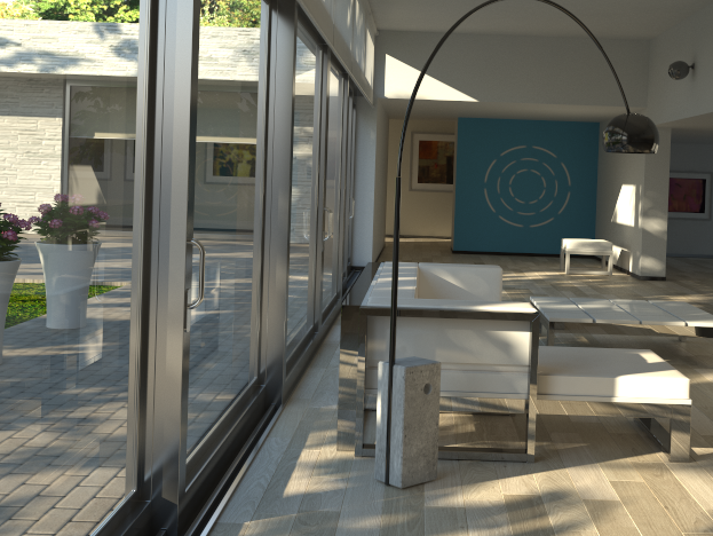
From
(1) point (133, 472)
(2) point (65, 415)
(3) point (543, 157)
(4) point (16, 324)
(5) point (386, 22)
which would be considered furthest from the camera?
(3) point (543, 157)

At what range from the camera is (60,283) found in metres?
2.63

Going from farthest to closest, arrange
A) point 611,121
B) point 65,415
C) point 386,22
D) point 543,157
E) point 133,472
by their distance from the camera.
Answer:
1. point 543,157
2. point 386,22
3. point 611,121
4. point 133,472
5. point 65,415

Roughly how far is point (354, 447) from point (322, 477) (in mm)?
393

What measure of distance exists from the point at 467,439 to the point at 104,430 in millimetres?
2126

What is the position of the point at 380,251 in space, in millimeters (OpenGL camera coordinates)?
(373, 258, -15595)

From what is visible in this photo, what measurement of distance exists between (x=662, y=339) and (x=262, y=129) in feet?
13.7

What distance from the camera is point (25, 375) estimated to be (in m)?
2.44

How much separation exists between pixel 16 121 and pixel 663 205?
1136 cm

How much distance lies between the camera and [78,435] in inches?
112

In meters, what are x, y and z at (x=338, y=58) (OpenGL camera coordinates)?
(-0.14, 1.56, -7.54)

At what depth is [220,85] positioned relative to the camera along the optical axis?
403cm

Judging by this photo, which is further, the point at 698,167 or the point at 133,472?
the point at 698,167

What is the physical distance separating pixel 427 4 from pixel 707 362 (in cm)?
530

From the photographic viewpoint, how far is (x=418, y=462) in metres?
4.03

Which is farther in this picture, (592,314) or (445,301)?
(592,314)

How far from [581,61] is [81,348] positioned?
1075 cm

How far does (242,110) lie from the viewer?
453 cm

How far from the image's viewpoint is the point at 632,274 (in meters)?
13.2

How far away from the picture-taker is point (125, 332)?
3225 mm

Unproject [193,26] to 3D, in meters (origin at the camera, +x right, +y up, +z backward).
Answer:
(-0.53, 0.79, -3.34)

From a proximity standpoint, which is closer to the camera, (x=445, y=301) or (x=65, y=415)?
(x=65, y=415)

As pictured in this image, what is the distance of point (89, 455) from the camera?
9.66 feet
